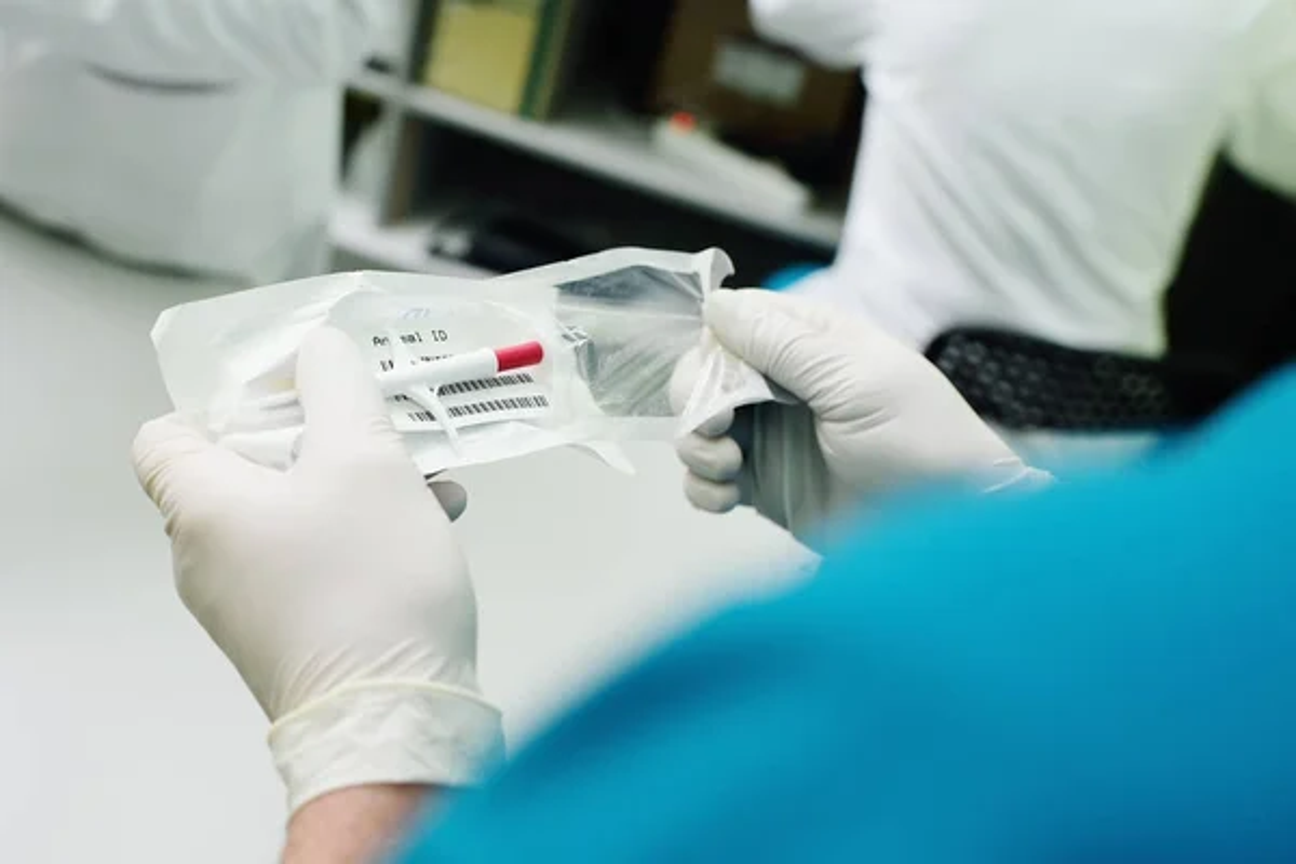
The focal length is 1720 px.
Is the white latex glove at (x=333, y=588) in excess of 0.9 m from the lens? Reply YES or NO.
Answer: NO
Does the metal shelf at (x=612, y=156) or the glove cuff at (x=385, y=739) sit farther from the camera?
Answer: the metal shelf
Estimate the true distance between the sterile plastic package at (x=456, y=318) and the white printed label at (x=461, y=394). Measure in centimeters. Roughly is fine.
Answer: about 3 cm
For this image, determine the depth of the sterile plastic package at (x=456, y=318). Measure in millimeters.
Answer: about 651 mm
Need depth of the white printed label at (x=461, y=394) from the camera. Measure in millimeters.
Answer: about 633 mm
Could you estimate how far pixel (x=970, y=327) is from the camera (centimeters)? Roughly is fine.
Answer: about 106 cm
